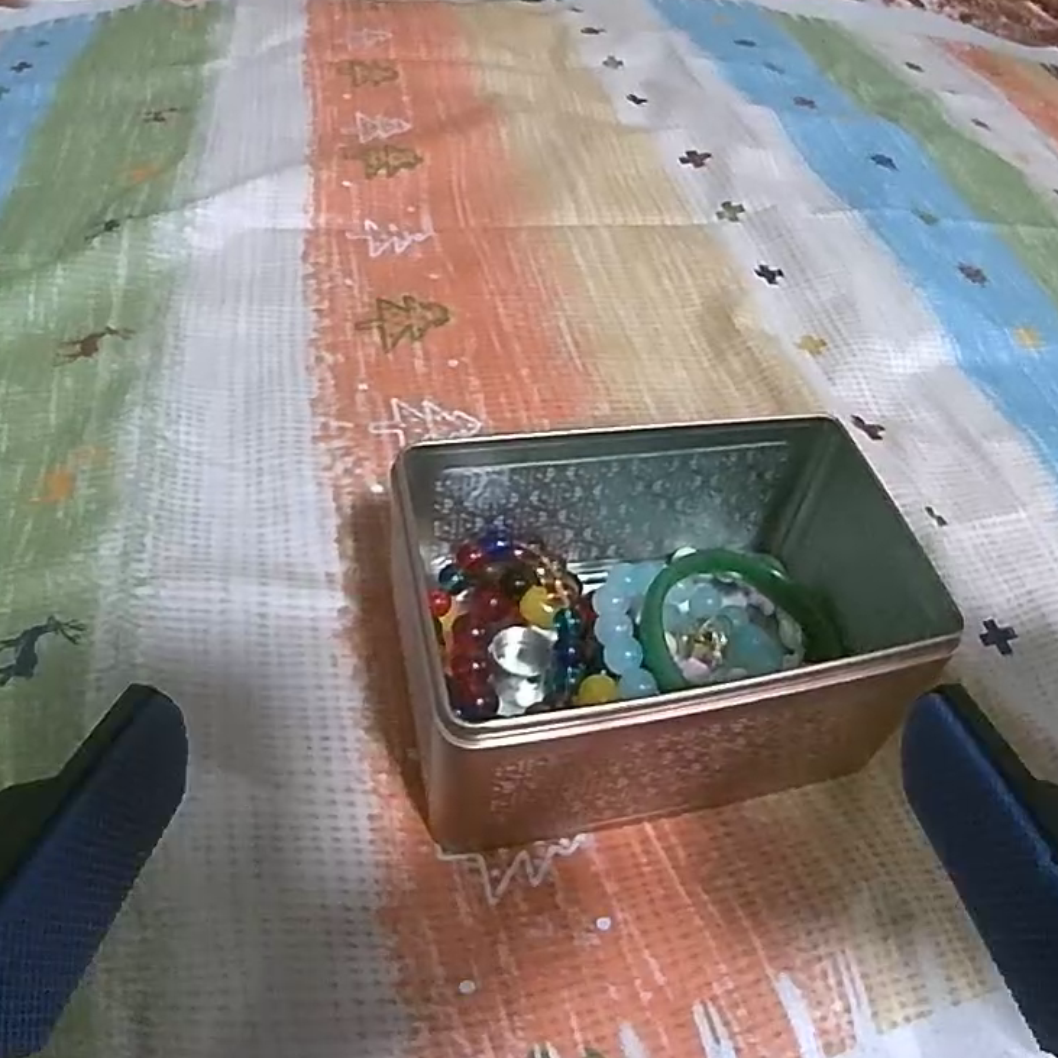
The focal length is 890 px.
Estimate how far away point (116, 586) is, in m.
0.262
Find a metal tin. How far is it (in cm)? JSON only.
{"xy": [796, 491], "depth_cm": 28.9}
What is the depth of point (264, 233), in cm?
42.0
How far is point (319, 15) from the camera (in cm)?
63.1
